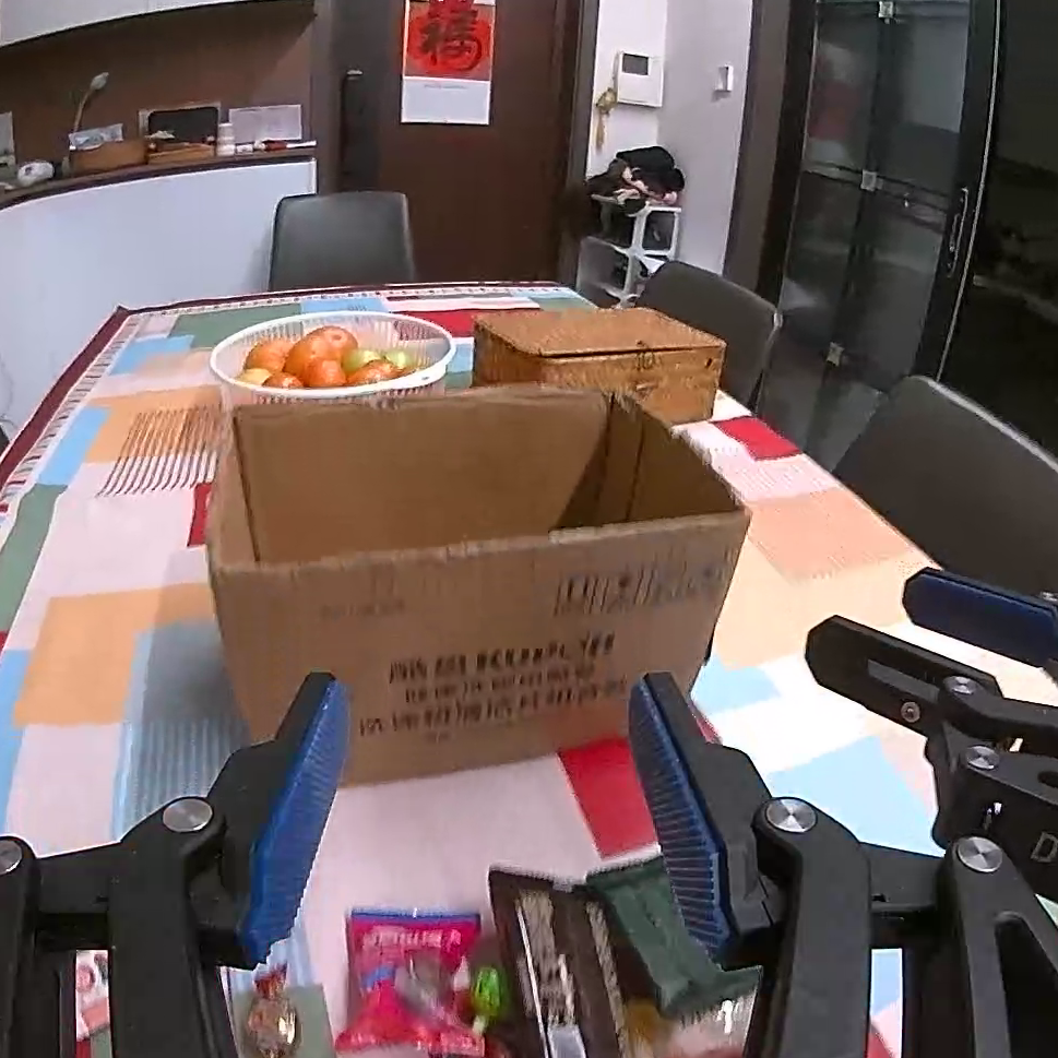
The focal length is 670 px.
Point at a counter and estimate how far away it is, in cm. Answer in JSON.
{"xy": [147, 181], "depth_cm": 160.2}
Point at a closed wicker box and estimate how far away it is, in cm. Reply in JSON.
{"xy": [601, 360], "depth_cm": 64.0}
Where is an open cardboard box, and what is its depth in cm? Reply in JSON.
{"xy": [475, 584], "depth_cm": 25.9}
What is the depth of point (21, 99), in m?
1.499
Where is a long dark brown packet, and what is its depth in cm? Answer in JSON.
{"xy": [562, 1010], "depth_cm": 20.3}
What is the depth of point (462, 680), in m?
0.290
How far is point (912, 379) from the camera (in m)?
0.661
